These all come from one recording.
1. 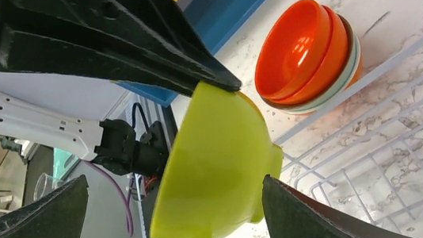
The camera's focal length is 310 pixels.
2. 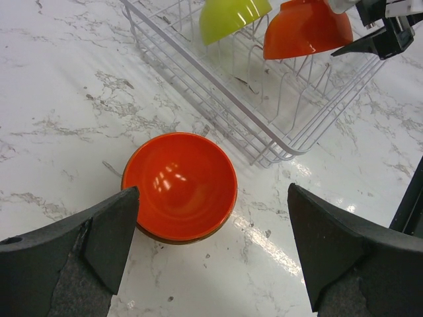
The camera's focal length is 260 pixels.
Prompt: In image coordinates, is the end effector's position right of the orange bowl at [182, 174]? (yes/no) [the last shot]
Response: yes

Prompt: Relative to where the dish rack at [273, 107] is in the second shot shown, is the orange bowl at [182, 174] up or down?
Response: down

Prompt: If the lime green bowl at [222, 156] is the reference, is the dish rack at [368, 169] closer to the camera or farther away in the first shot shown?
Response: farther

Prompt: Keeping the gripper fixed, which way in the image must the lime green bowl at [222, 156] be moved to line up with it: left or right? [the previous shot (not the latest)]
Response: left

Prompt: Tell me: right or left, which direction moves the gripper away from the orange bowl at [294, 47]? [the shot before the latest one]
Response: left

